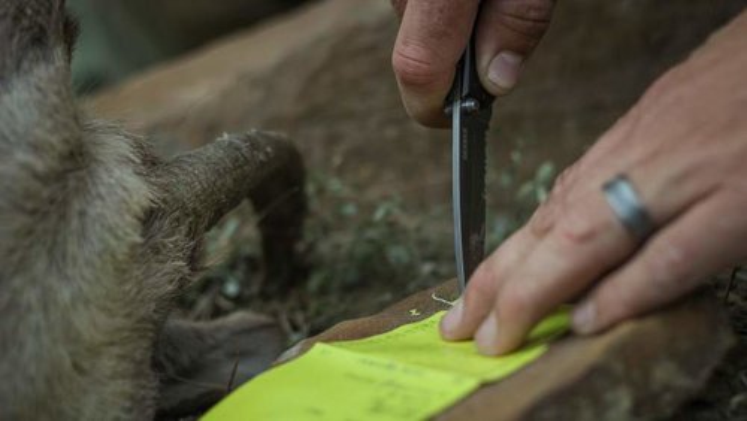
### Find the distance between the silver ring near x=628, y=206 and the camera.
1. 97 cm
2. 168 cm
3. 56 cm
3

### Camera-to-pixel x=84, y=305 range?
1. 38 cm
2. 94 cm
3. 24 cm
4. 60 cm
4

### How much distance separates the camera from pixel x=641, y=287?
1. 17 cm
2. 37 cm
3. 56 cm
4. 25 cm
3

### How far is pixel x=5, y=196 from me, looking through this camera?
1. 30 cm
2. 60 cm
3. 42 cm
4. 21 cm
2

